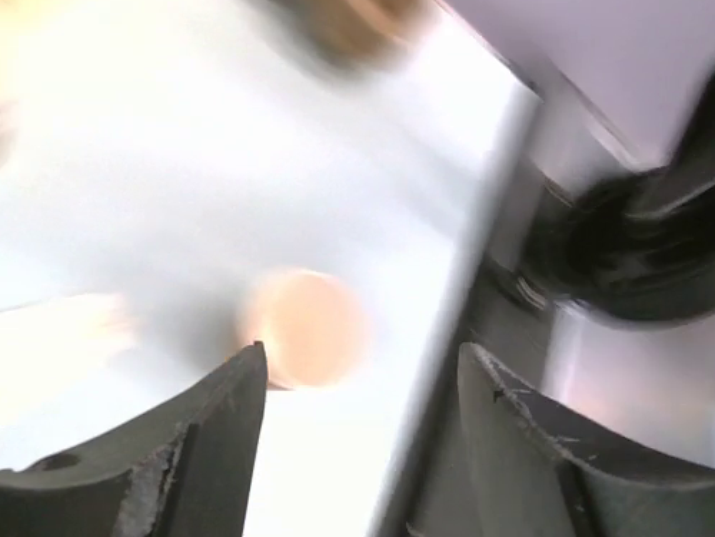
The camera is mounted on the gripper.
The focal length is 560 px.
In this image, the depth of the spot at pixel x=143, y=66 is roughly 49.8 centimeters.
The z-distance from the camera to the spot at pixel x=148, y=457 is 7.7 centimeters.
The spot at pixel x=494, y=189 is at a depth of 68.7 centimeters.
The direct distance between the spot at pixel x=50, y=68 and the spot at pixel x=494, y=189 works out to 47.8 centimeters.
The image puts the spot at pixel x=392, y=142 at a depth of 62.2 centimeters.
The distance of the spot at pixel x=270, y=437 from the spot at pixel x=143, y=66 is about 33.8 centimeters.
